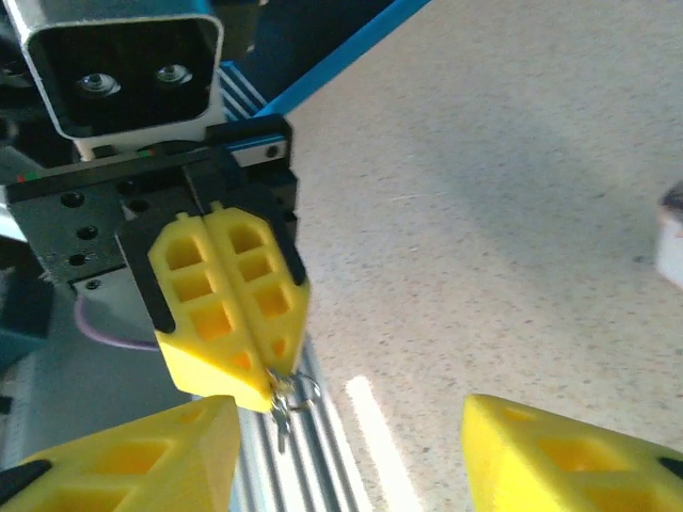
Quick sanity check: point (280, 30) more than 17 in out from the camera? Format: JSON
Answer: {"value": true}
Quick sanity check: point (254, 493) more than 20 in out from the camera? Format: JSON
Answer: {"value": false}
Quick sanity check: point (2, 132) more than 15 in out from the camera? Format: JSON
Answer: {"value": false}
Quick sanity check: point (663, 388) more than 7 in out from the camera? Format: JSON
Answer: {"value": true}
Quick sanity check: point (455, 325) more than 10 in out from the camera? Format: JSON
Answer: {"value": true}
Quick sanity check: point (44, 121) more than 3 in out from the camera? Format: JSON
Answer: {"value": true}
